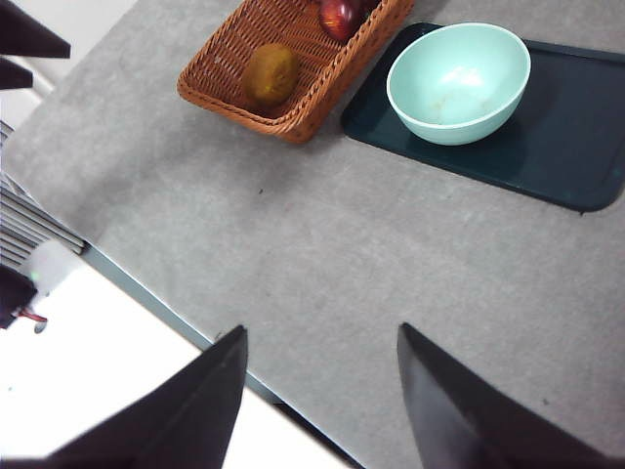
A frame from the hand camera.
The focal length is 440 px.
Query: Is the dark tray at (576, 147) still farther away than 130 millimeters along the line the tool tip is pointing? True or false?
Result: true
Query: How far must the arm move sideways so the gripper is aligned with the dark tray at (576, 147)? [mm]
Result: 216 millimeters to the right
Query: Up or down from the gripper's aim in the wrist cam: how far to the dark tray at (576, 147)? [mm]
Result: 5 millimeters up
